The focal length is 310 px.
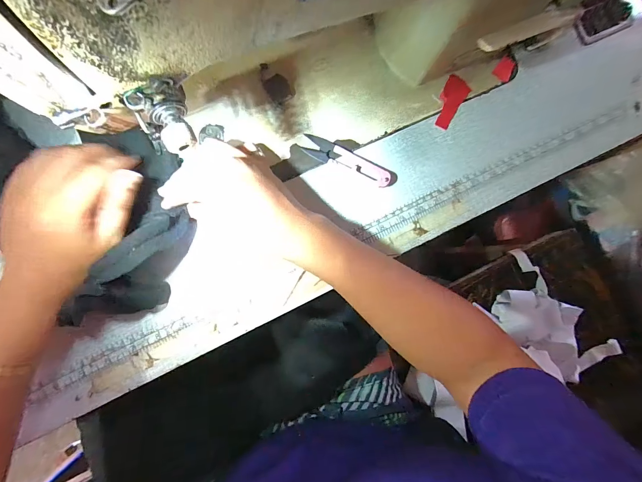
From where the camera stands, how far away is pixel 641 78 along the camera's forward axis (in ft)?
1.272

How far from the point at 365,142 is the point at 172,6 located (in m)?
0.239

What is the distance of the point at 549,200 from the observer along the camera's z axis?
31.12 inches

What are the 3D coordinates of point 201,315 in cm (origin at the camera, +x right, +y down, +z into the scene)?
(-12.1, 7.6, 31.4)

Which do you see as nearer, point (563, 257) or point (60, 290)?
point (60, 290)

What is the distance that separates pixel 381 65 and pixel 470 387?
345 millimetres

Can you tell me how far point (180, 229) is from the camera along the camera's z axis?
0.291 meters

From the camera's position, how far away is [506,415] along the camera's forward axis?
241 millimetres

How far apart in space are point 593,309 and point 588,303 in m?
0.016

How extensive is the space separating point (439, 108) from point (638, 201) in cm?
59.8

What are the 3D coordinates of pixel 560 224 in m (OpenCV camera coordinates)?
(0.599, -0.041, 0.772)

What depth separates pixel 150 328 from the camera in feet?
1.009

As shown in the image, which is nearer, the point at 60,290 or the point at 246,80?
the point at 60,290

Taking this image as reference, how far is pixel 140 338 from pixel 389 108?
14.14 inches

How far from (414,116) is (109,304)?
1.185 ft

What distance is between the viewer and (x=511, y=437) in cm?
23.1

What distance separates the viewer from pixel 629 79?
0.382 metres

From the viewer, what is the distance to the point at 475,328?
0.936 ft

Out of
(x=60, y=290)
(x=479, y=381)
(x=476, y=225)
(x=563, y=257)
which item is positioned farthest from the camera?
(x=476, y=225)

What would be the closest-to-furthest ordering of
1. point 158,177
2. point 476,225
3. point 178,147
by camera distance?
point 178,147 → point 158,177 → point 476,225

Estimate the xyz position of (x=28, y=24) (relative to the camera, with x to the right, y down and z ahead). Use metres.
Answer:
(-0.115, -0.085, 0.121)

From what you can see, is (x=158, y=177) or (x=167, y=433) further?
(x=167, y=433)

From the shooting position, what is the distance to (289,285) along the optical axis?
0.326 metres
